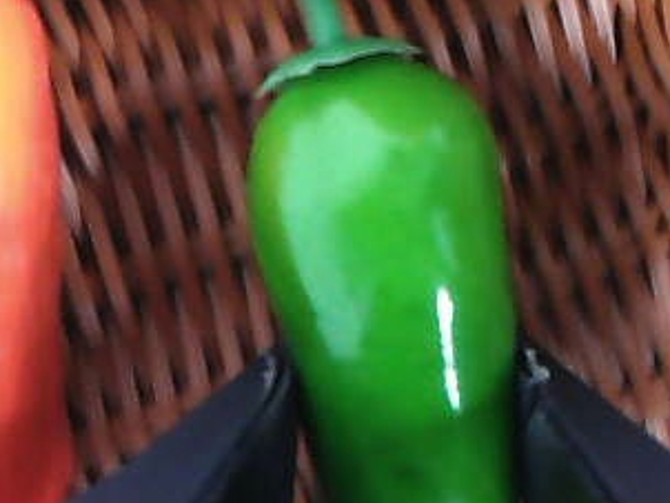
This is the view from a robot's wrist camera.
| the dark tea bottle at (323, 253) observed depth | Dark tea bottle not visible. |
| distance camera to the pepper at (393, 373) | 113 millimeters. |
| range to pixel (140, 291) | 162 millimeters. |
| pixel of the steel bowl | Not visible. |
